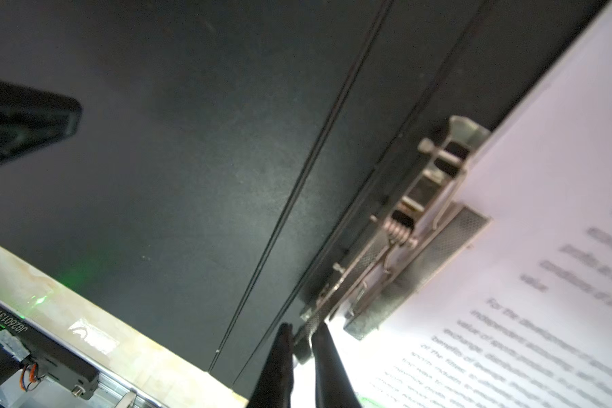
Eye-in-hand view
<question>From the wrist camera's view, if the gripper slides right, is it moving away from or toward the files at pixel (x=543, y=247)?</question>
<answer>toward</answer>
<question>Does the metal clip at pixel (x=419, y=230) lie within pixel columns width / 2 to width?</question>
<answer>yes</answer>
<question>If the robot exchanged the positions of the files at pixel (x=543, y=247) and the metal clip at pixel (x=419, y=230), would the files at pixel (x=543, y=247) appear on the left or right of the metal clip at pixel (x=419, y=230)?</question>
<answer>left</answer>
